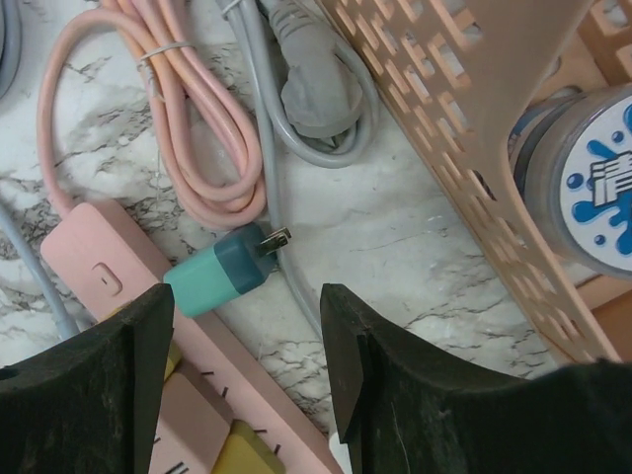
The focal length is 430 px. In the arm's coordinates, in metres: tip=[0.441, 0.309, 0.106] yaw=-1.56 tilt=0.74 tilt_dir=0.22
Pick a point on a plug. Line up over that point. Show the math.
Plug: pixel (228, 269)
Going straight down, the gripper lands at: (276, 257)
Error right in the image ≈ -0.019 m
Error up in the image ≈ -0.003 m
Image right, in the arm's axes = (cos(yaw), sin(yaw)) = (cos(-1.56), sin(-1.56)) = (0.011, -1.000)
Image up, in the arm's axes = (-sin(yaw), cos(yaw)) = (1.000, 0.011)
Move = error right · image right + error up · image up = -0.019 · (0.011, -1.000) + (-0.003) · (1.000, 0.011) = (-0.003, 0.019) m
Target = tip + move = (0.441, 0.309) + (-0.003, 0.019) = (0.438, 0.328) m
Length of the move = √((-0.003)² + 0.019²) = 0.019 m
Lined up before the move (within 0.02 m)? 0.019 < 0.02, so yes
